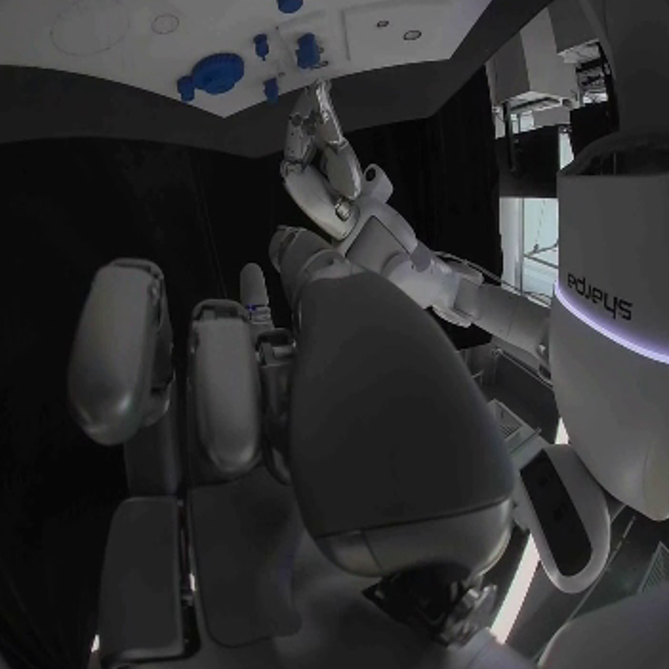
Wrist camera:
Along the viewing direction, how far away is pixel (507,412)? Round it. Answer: roughly 250 cm
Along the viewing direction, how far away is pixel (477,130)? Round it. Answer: roughly 118 cm
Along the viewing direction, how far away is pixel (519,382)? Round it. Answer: roughly 249 cm
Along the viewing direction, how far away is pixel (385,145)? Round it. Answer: roughly 118 cm
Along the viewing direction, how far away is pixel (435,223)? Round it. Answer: roughly 138 cm
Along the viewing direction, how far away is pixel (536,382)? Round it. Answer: roughly 230 cm
